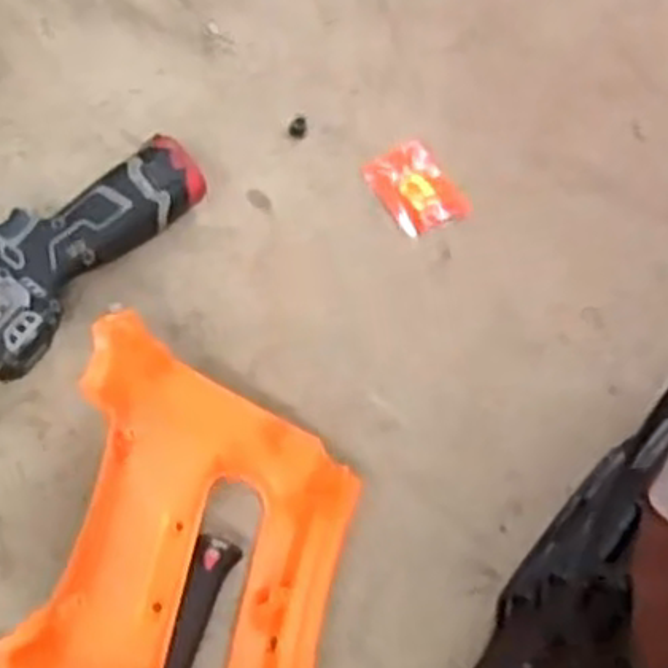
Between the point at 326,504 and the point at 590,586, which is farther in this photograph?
the point at 326,504

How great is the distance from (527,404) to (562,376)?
0.033 metres

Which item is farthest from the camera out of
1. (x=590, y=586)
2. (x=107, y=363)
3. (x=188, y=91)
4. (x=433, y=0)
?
(x=433, y=0)

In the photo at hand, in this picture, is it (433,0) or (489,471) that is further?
(433,0)

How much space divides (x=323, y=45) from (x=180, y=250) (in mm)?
207

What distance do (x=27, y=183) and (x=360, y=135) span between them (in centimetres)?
24.2

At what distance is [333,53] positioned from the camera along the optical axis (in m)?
0.828

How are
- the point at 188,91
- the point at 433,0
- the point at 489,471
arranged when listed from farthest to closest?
the point at 433,0
the point at 188,91
the point at 489,471

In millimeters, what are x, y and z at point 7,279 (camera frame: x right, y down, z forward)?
(-204, -35, 660)

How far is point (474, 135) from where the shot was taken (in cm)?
81.8

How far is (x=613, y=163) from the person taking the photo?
0.817 m

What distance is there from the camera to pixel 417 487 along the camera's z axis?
69.1 cm

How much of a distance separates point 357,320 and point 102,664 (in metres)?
0.289

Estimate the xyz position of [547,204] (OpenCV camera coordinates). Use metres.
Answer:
(0.149, -0.090, 0.799)

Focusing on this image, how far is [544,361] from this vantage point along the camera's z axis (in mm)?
746

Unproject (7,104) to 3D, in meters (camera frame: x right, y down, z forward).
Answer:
(-0.233, -0.164, 0.761)

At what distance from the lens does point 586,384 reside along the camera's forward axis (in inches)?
29.21

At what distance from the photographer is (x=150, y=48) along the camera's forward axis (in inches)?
31.32

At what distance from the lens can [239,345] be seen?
71.6cm

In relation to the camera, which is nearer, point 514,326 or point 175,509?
point 175,509

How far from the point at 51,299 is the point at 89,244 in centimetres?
4.7

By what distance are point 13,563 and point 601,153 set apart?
0.505 m

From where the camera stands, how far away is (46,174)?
0.755 metres
